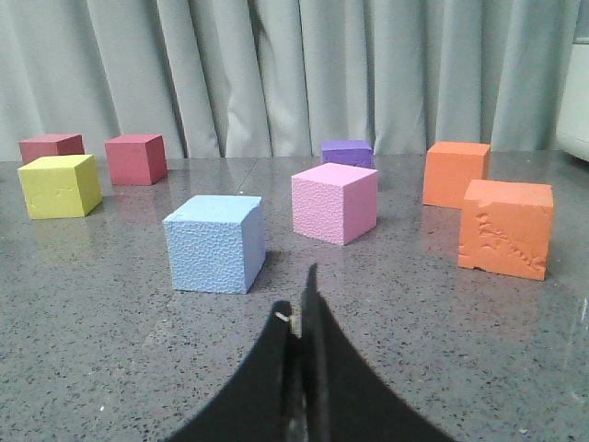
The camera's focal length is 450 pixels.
**Would the centre of the photo get closer to the pebbled block at <60, 184> if the pebbled block at <60, 184> were nudged slightly leftward?**
No.

**If a robot mixed up left and right and fetched what it thought was the right one of the smooth block at <334, 195> and the pebbled block at <60, 184> in this image, which would it bring, the pebbled block at <60, 184> or the smooth block at <334, 195>?**
The pebbled block.

